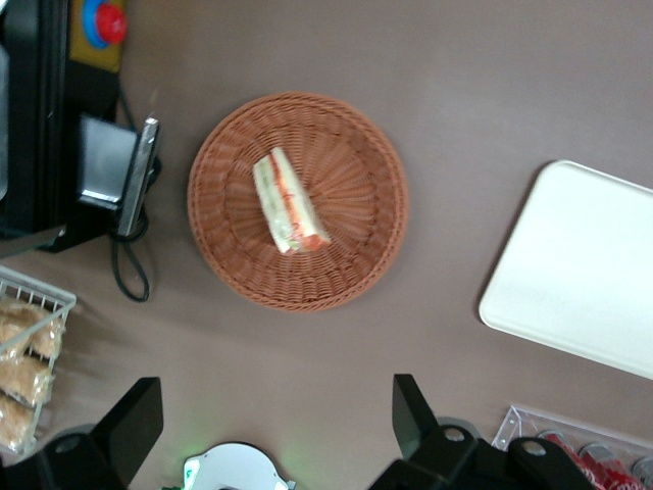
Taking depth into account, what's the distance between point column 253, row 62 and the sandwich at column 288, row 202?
0.210m
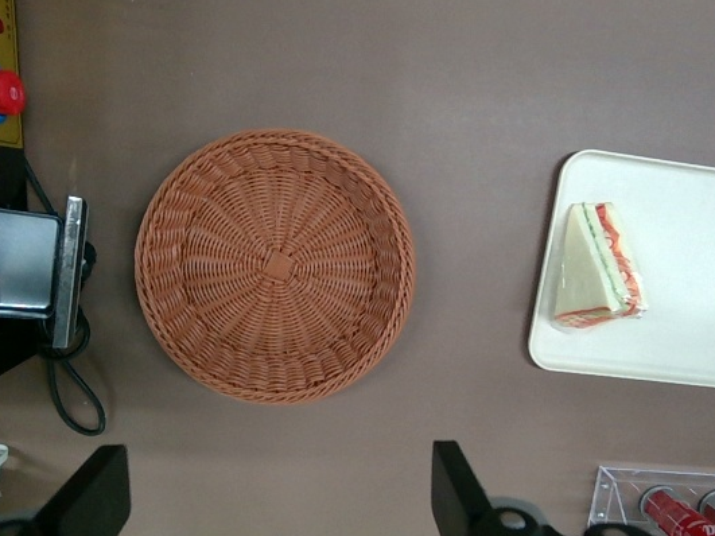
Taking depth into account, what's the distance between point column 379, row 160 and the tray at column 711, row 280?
0.436m
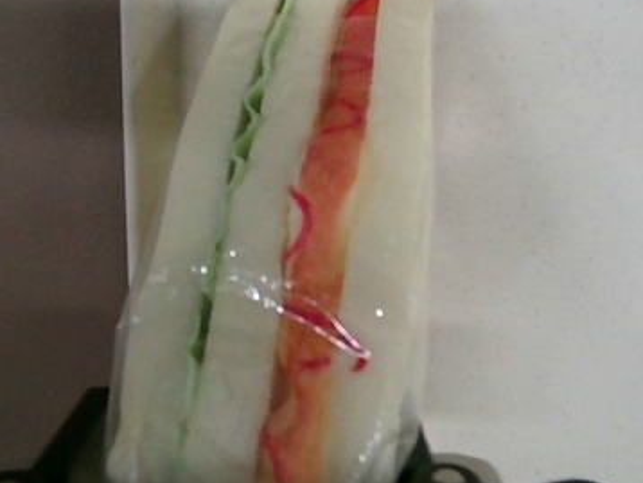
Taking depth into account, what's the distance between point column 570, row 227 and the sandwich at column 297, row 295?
0.089m
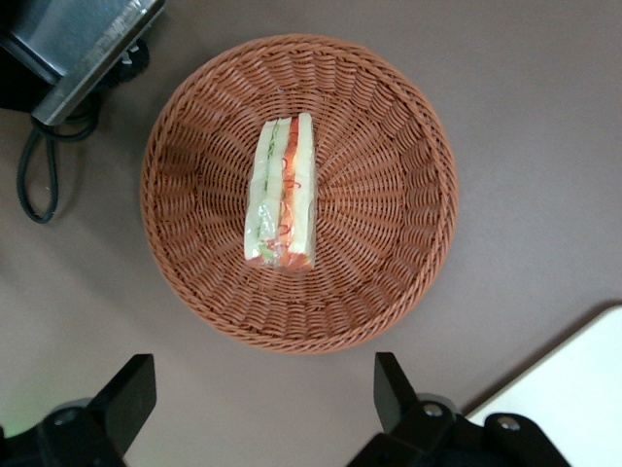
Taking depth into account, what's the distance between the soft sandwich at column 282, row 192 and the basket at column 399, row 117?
0.131m
